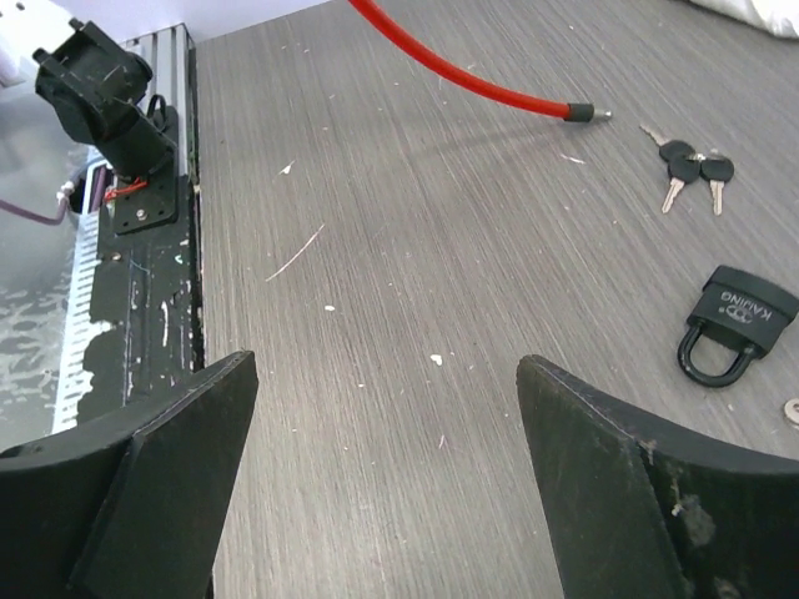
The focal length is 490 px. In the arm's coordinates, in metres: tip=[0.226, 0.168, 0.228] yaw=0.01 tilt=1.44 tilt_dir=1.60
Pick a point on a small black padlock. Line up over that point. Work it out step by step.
Small black padlock: at (742, 312)
Going straight down, the gripper lands at: (436, 503)
Error right in the picture ≈ 0.220 m
Error up in the picture ≈ 0.110 m
Picture right, in the arm's axes = (cos(yaw), sin(yaw)) = (cos(0.01), sin(0.01)) = (1.000, 0.010)
Picture up, in the arm's axes = (-sin(yaw), cos(yaw)) = (-0.010, 1.000)
Move = error right × picture right + error up × picture up = 0.220 × (1.000, 0.010) + 0.110 × (-0.010, 1.000) = (0.219, 0.112) m
Goal = tip + move = (0.226, 0.168) + (0.219, 0.112) = (0.445, 0.280) m
Length of the move = √(0.219² + 0.112²) = 0.246 m
Lined up already (within 0.02 m)? 0.246 ≥ 0.02, so no
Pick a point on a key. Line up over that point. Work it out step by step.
Key: at (683, 169)
Going straight down, the gripper lands at: (436, 503)
Error right in the picture ≈ 0.233 m
Error up in the picture ≈ 0.265 m
Picture right, in the arm's axes = (cos(yaw), sin(yaw)) = (cos(0.01), sin(0.01)) = (1.000, 0.010)
Picture up, in the arm's axes = (-sin(yaw), cos(yaw)) = (-0.010, 1.000)
Move = error right × picture right + error up × picture up = 0.233 × (1.000, 0.010) + 0.265 × (-0.010, 1.000) = (0.230, 0.267) m
Goal = tip + move = (0.226, 0.168) + (0.230, 0.267) = (0.456, 0.435) m
Length of the move = √(0.230² + 0.267²) = 0.352 m
Lined up already (within 0.02 m)? 0.352 ≥ 0.02, so no
